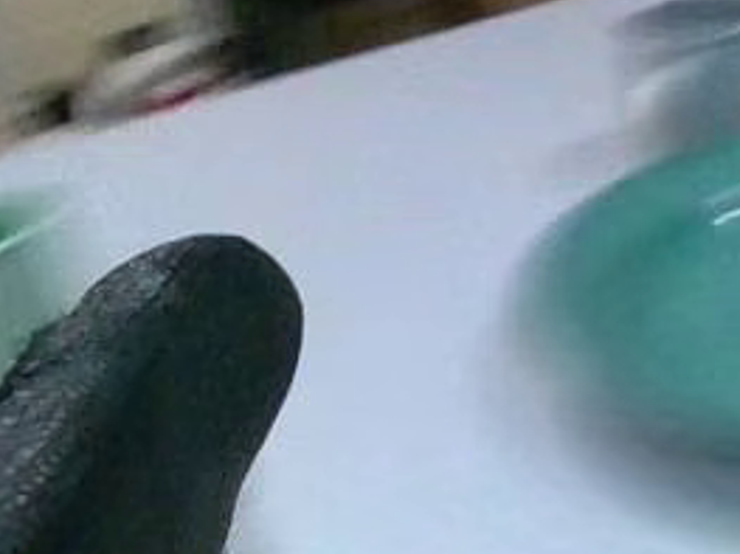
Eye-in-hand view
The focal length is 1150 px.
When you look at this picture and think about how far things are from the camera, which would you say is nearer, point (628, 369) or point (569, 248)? point (628, 369)
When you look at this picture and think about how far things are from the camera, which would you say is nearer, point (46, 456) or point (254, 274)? point (46, 456)
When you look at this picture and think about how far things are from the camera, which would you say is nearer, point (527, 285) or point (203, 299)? point (203, 299)
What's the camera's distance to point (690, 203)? 46.1 cm
